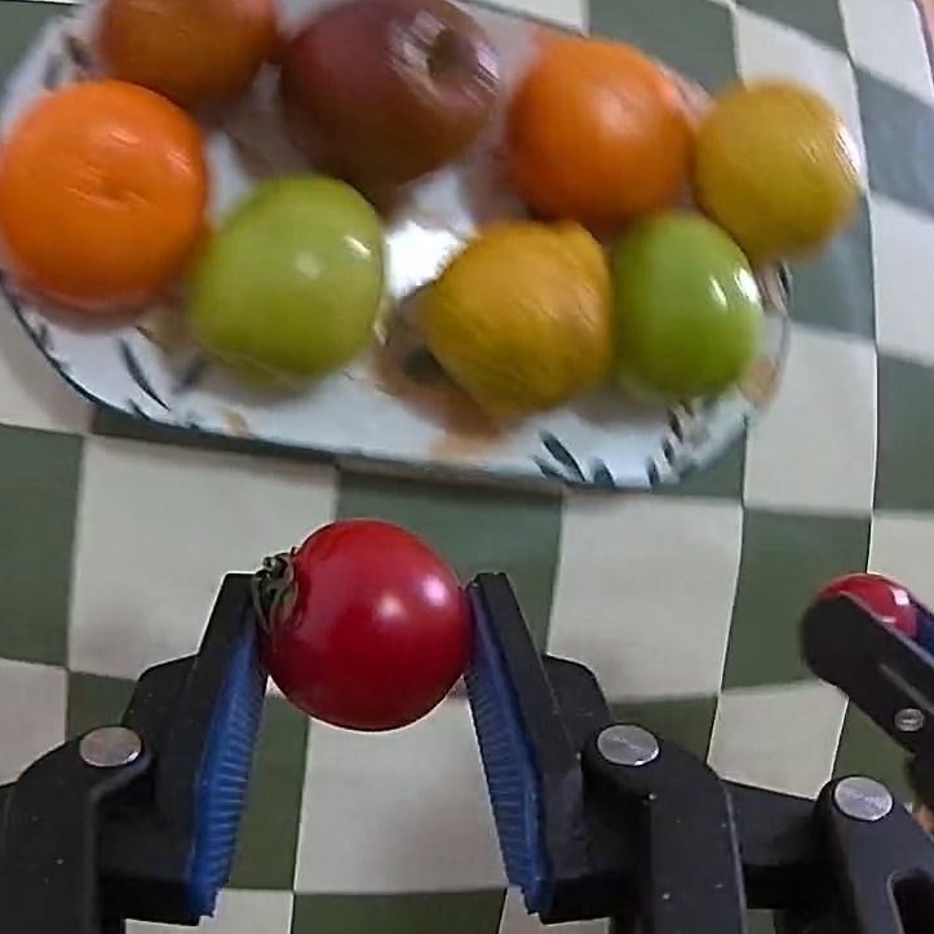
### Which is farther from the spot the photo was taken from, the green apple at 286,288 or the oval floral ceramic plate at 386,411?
The oval floral ceramic plate

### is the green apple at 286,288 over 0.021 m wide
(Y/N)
Y

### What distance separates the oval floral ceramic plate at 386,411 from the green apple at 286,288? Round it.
6 cm

